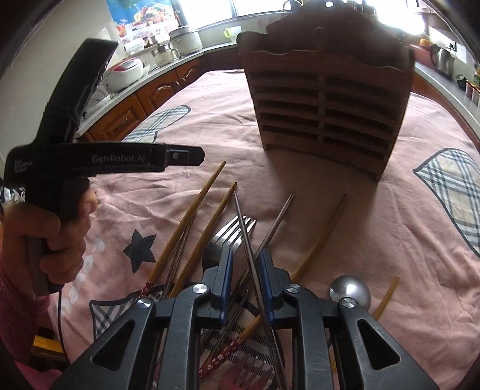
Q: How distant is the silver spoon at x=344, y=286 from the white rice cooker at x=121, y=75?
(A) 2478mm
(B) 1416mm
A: B
